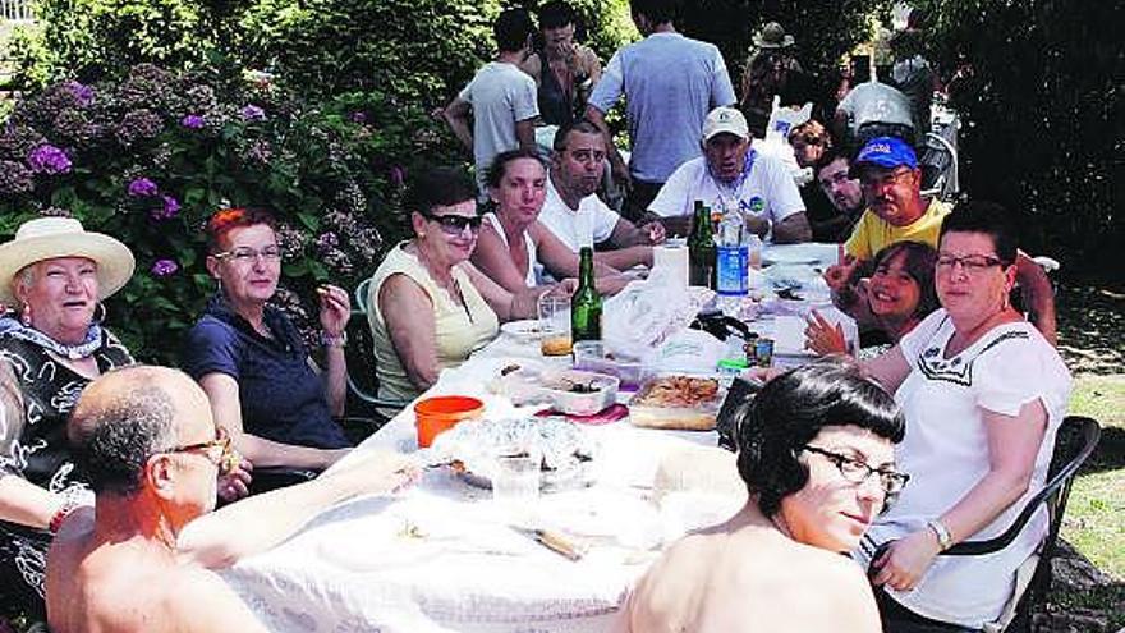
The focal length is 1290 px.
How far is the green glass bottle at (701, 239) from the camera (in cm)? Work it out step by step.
Opposite edges: (702, 201), (701, 287)
True size ≈ 33.2 cm
Size in pixels = √((702 - 701)² + (287 - 201)²) = 86 px
Depth = focal length × true size / size in pixels = 1290 × 33.2 / 86 = 498.0 cm
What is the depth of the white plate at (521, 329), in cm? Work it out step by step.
Opposite edges: (500, 333), (541, 330)
True size ≈ 13.2 cm
Size in pixels = √((541 - 500)² + (333 - 330)²) = 41 px
Depth = focal length × true size / size in pixels = 1290 × 13.2 / 41 = 415.3 cm
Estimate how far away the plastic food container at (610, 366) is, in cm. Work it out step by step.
Opposite edges: (573, 347), (644, 378)
True size ≈ 21.6 cm
Size in pixels = √((644 - 573)² + (378 - 347)²) = 77 px
Depth = focal length × true size / size in pixels = 1290 × 21.6 / 77 = 361.9 cm
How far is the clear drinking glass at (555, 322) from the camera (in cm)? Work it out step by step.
Opposite edges: (553, 295), (557, 356)
True size ≈ 20.1 cm
Size in pixels = √((557 - 553)² + (356 - 295)²) = 61 px
Depth = focal length × true size / size in pixels = 1290 × 20.1 / 61 = 425.1 cm
